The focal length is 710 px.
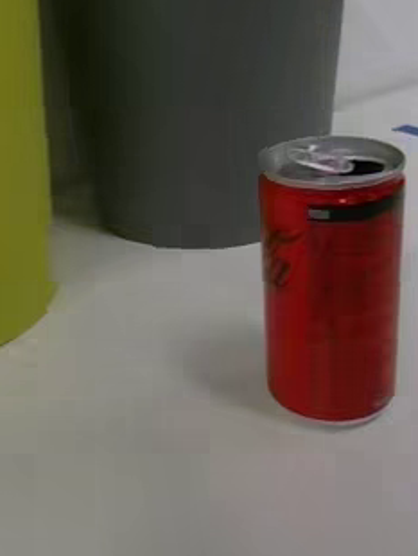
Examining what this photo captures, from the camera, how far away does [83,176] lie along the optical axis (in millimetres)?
527

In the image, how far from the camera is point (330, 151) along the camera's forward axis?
26.7 centimetres

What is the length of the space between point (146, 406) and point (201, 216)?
154 mm

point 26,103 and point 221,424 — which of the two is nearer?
point 221,424

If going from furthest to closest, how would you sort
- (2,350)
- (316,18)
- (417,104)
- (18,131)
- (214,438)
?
(417,104) → (316,18) → (2,350) → (18,131) → (214,438)

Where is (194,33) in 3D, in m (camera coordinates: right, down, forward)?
(-0.008, -0.130, 0.365)

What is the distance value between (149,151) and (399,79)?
435 millimetres

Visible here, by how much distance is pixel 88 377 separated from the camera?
324 millimetres

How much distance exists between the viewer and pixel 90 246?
17.83 inches

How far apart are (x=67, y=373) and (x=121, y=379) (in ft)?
0.086

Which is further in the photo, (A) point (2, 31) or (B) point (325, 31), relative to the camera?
(B) point (325, 31)

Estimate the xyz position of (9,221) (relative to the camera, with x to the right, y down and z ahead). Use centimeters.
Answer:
(-9.5, -2.7, 33.0)

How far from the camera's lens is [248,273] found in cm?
40.4

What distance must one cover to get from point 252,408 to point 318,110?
0.209m

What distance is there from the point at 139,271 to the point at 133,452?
15.5cm

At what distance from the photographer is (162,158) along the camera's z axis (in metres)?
0.408

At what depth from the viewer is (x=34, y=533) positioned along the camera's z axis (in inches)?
9.61

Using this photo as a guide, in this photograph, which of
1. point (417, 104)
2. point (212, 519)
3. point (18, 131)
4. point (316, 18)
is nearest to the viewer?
point (212, 519)

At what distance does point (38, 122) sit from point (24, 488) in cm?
17.5

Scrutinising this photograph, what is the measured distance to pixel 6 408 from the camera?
30.7cm

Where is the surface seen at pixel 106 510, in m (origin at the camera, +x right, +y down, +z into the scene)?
(-0.036, 0.081, 0.251)

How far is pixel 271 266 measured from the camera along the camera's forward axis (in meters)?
0.266
